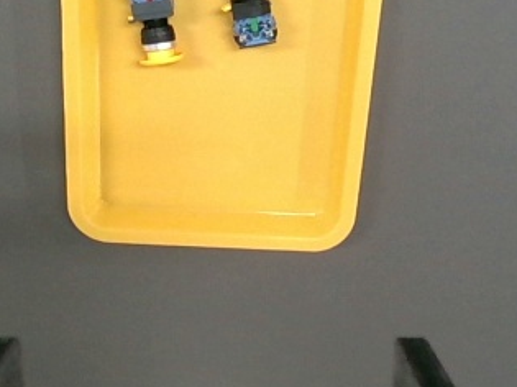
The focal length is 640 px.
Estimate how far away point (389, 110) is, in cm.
58.9
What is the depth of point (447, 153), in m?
0.602
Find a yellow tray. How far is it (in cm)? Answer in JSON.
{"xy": [227, 146], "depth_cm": 59.5}
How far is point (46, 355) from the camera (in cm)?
66.5
